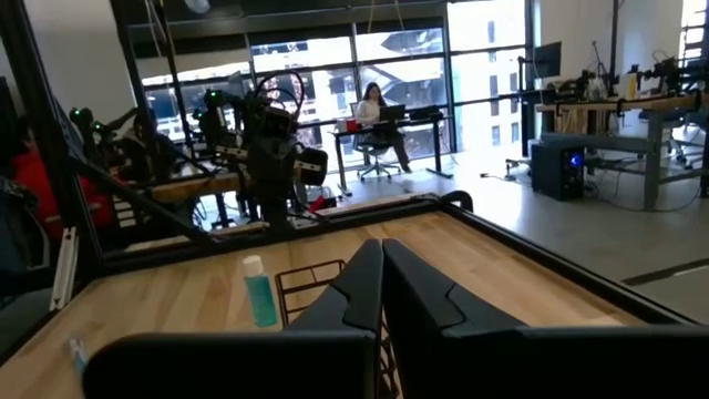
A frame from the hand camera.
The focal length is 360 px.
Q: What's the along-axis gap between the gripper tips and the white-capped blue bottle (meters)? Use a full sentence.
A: Ignoring sideways offset, the white-capped blue bottle is ahead of the fingertips along the gripper's pointing direction by 0.288 m.
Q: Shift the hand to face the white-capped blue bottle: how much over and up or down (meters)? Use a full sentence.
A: To center the white-capped blue bottle on the tool axis, the gripper moves 0.129 m left and 0.197 m down.
